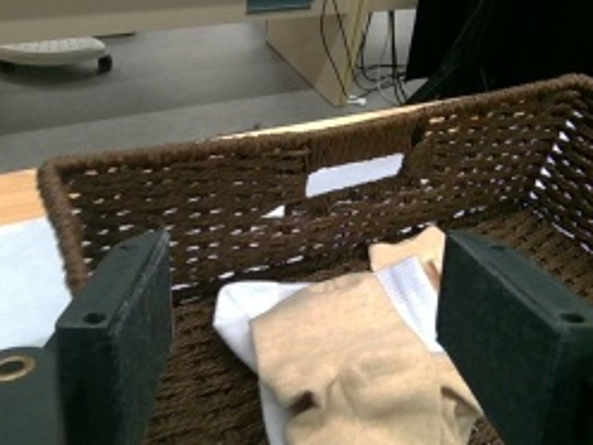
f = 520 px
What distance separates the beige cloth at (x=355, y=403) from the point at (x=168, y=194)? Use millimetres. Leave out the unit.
146
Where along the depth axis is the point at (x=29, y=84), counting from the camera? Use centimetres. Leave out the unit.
175
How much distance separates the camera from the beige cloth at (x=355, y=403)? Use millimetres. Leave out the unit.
243
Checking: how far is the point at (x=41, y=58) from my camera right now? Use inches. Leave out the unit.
68
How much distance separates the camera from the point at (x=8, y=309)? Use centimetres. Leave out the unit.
32
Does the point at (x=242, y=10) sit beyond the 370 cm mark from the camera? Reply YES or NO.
NO
